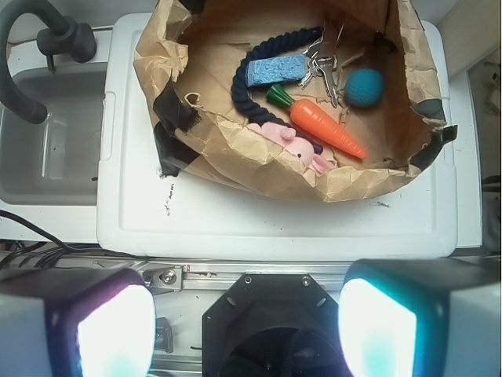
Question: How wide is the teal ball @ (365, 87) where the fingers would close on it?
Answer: Roughly 4 cm.

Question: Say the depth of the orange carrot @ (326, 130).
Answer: Roughly 27 cm.

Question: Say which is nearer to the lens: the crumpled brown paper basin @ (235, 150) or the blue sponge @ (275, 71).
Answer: The crumpled brown paper basin.

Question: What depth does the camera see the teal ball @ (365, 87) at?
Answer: Roughly 27 cm.

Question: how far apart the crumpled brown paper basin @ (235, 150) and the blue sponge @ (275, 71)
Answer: Roughly 15 cm.

